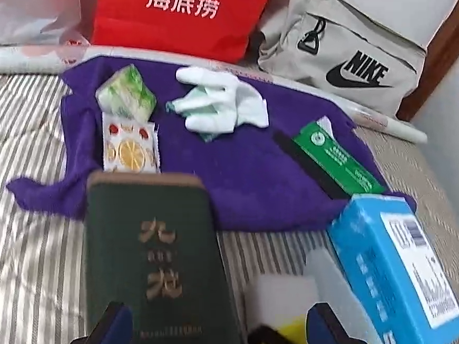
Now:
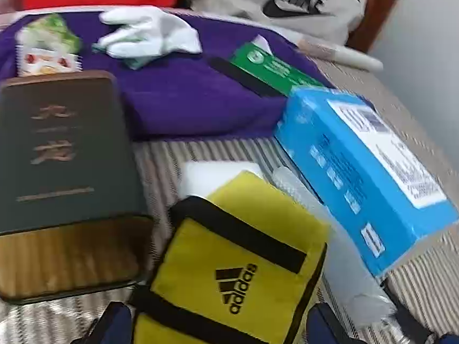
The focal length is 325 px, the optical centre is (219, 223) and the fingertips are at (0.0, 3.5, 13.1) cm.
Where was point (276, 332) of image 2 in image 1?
out of view
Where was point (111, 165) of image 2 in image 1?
[214, 304]
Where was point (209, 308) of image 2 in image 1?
out of view
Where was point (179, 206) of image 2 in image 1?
[256, 333]
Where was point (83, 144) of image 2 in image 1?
[187, 276]
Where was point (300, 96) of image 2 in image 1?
[358, 205]
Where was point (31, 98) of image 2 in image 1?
[129, 200]
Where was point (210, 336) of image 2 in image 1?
out of view
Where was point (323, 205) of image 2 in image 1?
[357, 301]
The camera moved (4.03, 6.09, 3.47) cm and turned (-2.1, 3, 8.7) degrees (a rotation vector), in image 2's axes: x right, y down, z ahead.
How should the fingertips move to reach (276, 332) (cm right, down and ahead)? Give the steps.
Match in image 1: out of view, so can't triangulate
Depth by eye: about 14.2 cm
Right of the camera: about 2.6 cm
Down from the camera: about 5.0 cm
From the fingertips = (right, down, depth) - fingertips = (2.6, 5.0, 14.2) - (0.0, 3.5, 13.1) = (2.6, 1.5, 1.1) cm
Between the fingers? maybe
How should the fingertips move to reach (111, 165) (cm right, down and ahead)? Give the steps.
Match in image 1: (214, 304)
Lens distortion: small
Without the rotation = (214, 304) rotated by (2.1, -3, -8.7) degrees = (208, 293)
Shift in y = 293 - 165 = 128 px
Pixels from centre = 293 - 223 = 70 px
Depth = (focal length * move down - pixels from centre * move ahead) / shift = (325 * 6.09 - 70 * 3.47) / 128 = (1979.25 - 242.9) / 128 = 1736.35 / 128 = 13.6 cm
Right of the camera: about -4.7 cm
Down from the camera: about -2.5 cm
From the fingertips = (right, down, depth) - fingertips = (-4.7, -2.5, 13.6) - (0.0, 3.5, 13.1) = (-4.7, -6.0, 0.5) cm
Between the fingers? no
